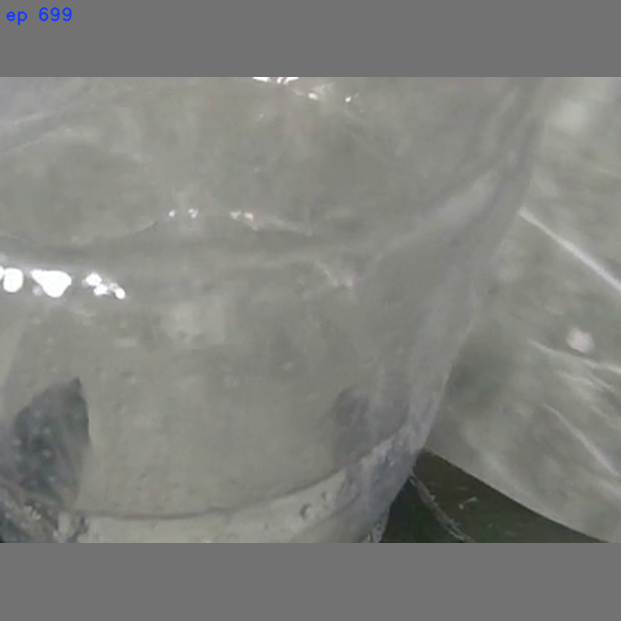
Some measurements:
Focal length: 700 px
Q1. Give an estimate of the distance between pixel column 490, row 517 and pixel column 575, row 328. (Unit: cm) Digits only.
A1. 21

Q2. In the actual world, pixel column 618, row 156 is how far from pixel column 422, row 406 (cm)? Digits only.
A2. 13

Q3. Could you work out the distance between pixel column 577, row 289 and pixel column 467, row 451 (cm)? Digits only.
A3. 8

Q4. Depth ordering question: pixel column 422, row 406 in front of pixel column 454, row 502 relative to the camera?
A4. nope

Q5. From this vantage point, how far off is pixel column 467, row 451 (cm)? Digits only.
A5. 27

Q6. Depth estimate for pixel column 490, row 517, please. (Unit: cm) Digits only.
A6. 9

